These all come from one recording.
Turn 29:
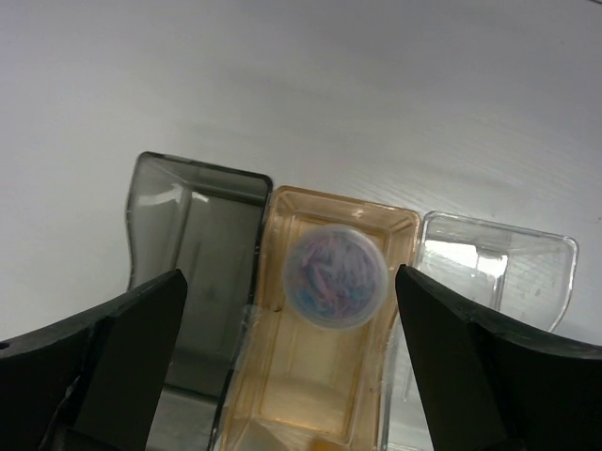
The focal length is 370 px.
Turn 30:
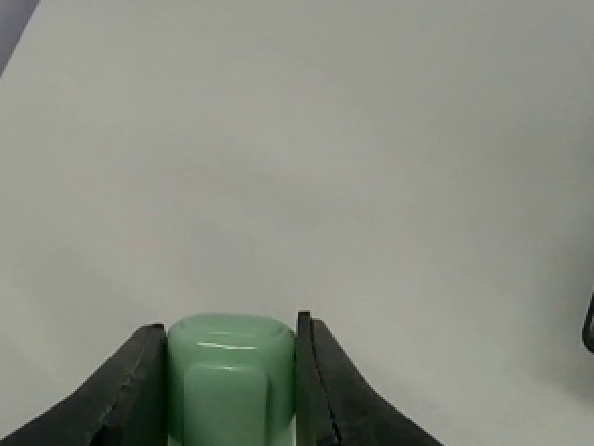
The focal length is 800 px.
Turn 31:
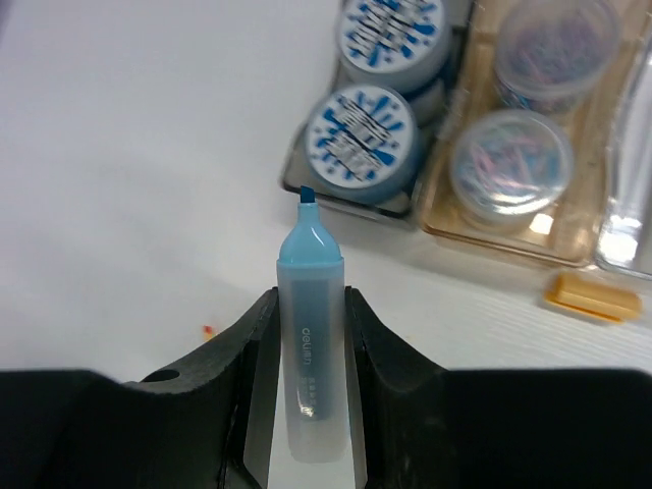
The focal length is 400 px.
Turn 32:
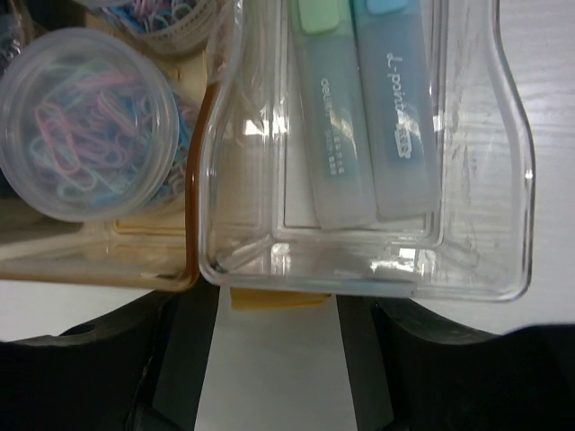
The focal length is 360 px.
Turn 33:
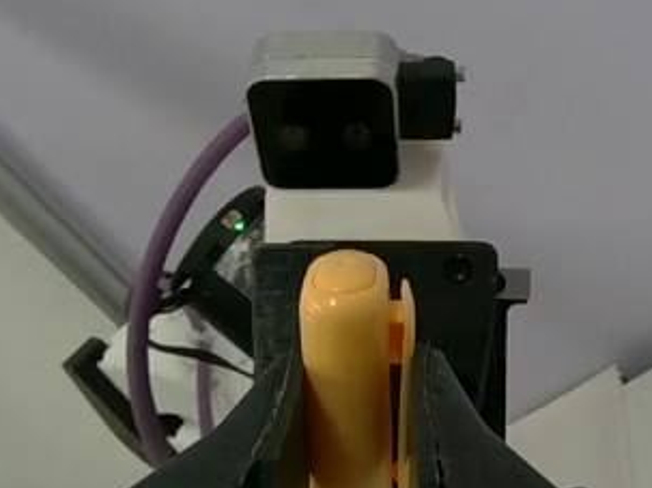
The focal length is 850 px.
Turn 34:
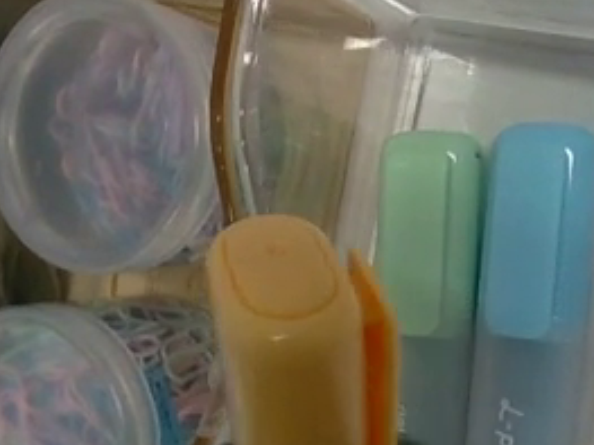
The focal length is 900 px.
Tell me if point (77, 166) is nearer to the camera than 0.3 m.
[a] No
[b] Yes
[b] Yes

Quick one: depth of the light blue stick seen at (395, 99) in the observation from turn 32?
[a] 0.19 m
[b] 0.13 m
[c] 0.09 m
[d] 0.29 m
[b] 0.13 m

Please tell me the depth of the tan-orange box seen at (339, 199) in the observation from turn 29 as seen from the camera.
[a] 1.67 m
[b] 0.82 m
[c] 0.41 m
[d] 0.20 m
[d] 0.20 m

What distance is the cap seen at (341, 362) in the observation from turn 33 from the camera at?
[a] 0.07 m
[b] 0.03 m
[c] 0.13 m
[c] 0.13 m

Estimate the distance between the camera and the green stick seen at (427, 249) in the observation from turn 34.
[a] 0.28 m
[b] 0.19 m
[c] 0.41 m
[b] 0.19 m

